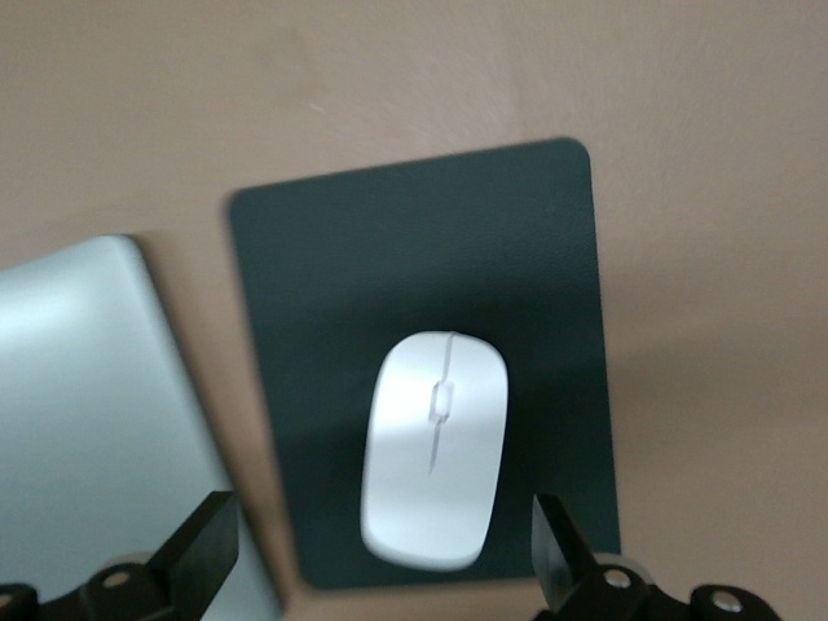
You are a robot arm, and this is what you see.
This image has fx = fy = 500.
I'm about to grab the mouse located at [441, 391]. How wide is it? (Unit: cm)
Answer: 6.1 centimetres.
